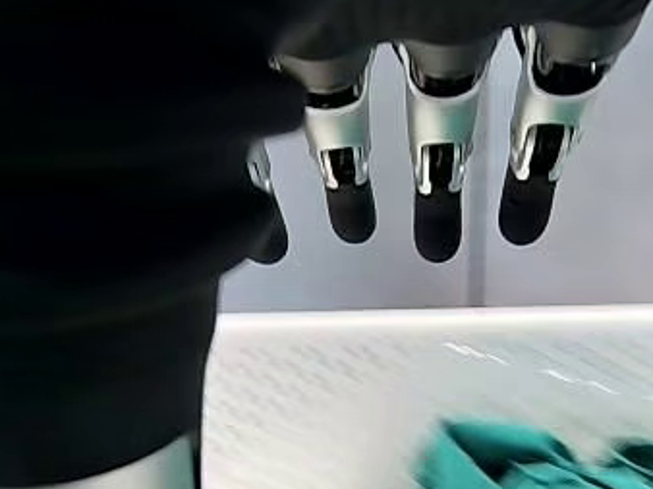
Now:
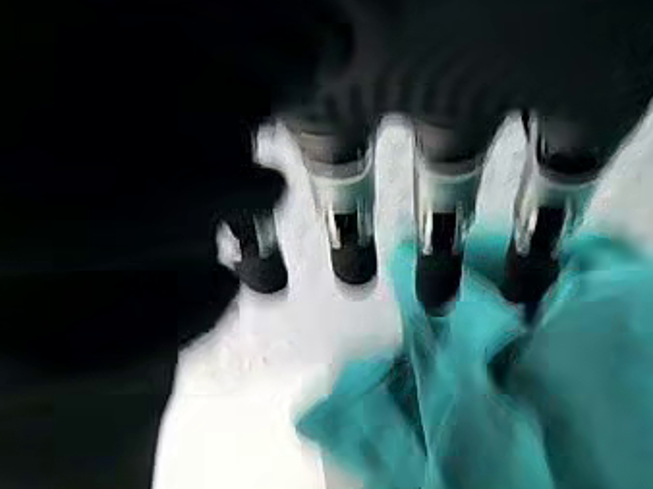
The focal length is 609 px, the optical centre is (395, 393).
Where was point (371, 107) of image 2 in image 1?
on the gripper
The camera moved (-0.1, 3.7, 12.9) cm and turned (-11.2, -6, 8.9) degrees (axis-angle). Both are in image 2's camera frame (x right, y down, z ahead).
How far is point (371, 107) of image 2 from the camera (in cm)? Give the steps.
Same point in image 1: it moves with the camera, so can't triangulate
Depth by eye ≈ 6.7 cm
